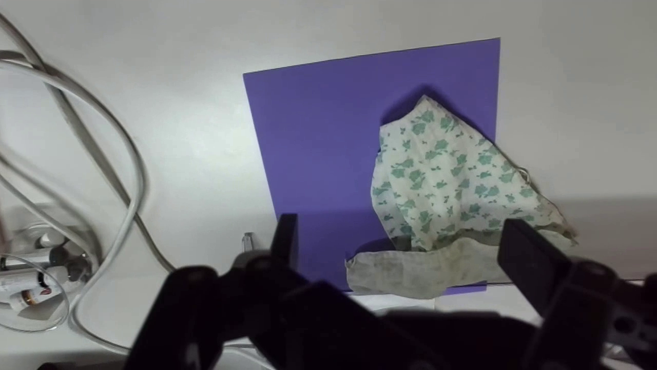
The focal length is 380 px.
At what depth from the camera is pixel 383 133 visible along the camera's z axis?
0.389 m

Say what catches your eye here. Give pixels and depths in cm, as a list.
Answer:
- floral-print cloth [451,180]: 42.0 cm

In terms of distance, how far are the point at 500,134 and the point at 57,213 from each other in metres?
0.529

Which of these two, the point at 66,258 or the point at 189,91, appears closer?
the point at 189,91

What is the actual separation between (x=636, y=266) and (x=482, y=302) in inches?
7.94

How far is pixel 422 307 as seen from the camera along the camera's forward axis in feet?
1.741

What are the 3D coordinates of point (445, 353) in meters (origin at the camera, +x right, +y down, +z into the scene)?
(0.025, 0.036, 0.082)

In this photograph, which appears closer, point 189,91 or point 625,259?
point 189,91

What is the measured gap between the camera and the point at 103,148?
0.422 meters

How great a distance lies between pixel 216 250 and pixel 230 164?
125mm

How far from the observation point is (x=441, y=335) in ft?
0.293

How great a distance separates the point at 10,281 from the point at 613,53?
723 millimetres

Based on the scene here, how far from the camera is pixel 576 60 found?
14.87 inches

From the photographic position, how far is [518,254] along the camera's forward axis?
0.478ft

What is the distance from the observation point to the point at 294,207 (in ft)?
1.501

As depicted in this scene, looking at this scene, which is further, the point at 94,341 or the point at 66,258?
the point at 94,341

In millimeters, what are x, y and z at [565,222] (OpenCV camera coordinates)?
(288, 44, 463)

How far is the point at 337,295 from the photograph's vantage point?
0.094 metres
